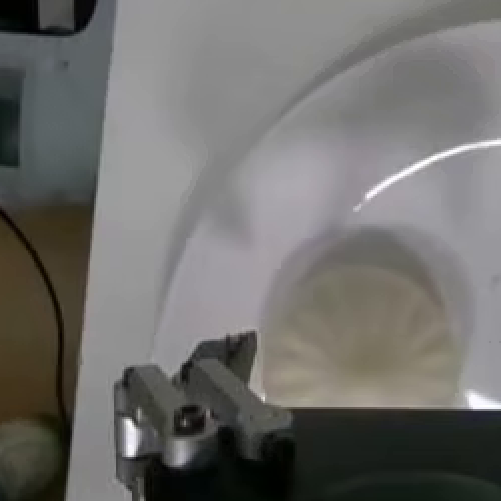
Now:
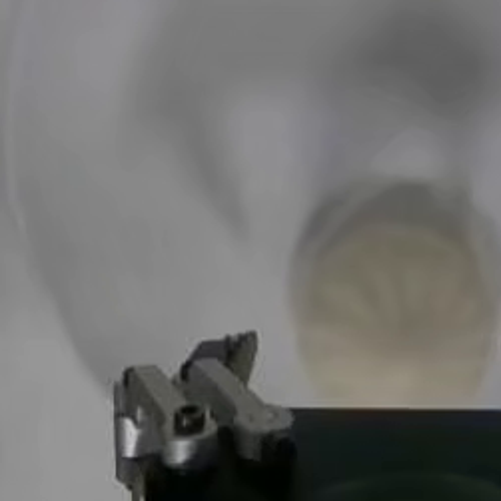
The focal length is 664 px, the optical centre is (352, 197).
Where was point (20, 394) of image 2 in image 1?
out of view
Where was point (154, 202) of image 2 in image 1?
hidden
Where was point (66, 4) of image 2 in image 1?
[204, 294]
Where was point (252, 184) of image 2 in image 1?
hidden
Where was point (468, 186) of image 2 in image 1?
out of view
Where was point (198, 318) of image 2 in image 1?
out of view
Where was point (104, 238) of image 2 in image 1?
out of view
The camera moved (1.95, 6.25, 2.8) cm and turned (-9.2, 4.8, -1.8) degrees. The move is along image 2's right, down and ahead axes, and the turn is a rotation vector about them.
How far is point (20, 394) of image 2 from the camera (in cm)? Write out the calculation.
Match in image 1: out of view, so can't triangulate
Depth by eye ≈ 26.9 cm
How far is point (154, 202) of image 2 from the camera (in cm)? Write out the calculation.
Match in image 1: hidden, so can't triangulate
Depth by eye ≈ 25.7 cm
